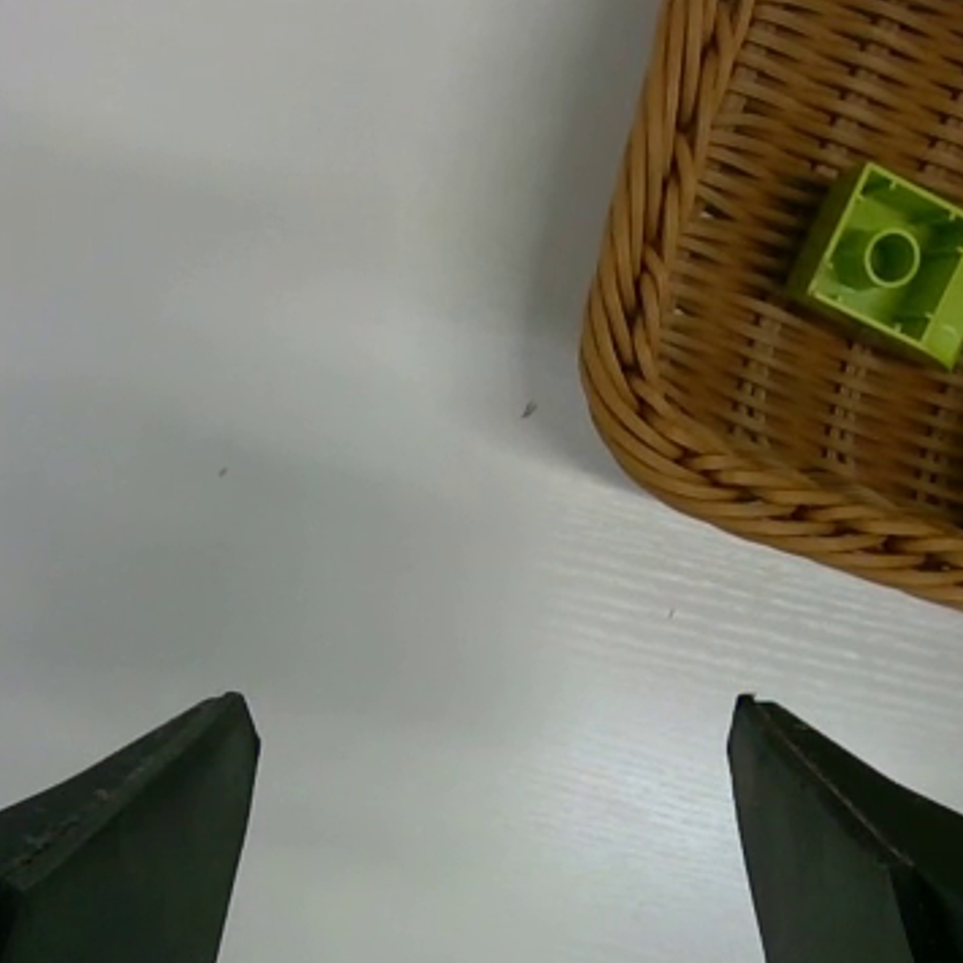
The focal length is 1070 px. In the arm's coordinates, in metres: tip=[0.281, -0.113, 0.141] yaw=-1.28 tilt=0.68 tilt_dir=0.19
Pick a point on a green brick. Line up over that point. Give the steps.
Green brick: at (896, 261)
Going straight down, the gripper lands at: (464, 557)
Error right in the image ~ 0.101 m
Error up in the image ~ 0.073 m
Image right, in the arm's axes = (cos(yaw), sin(yaw)) = (cos(-1.28), sin(-1.28)) = (0.287, -0.958)
Image up, in the arm's axes = (-sin(yaw), cos(yaw)) = (0.958, 0.287)
Move = error right * image right + error up * image up = 0.101 * (0.287, -0.958) + 0.073 * (0.958, 0.287) = (0.099, -0.076) m
Target = tip + move = (0.281, -0.113) + (0.099, -0.076) = (0.380, -0.189) m
Distance to move = sqrt(0.099**2 + (-0.076)**2) = 0.125 m
Already lined up (within 0.02 m)? 0.125 >= 0.02, so no
